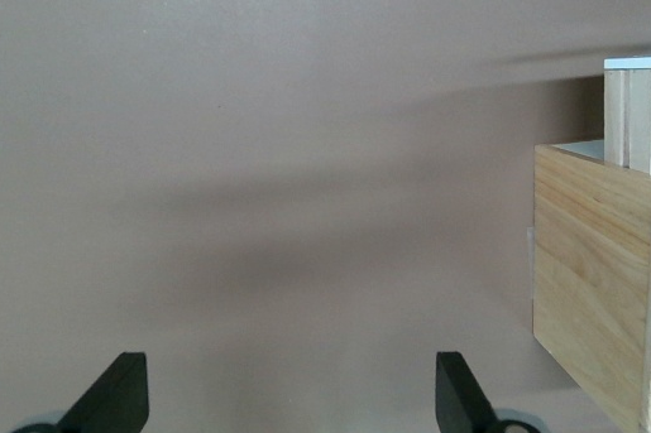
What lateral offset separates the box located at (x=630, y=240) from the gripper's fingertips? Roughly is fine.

28 centimetres right.

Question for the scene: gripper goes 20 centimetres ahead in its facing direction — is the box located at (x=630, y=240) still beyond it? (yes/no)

Yes.

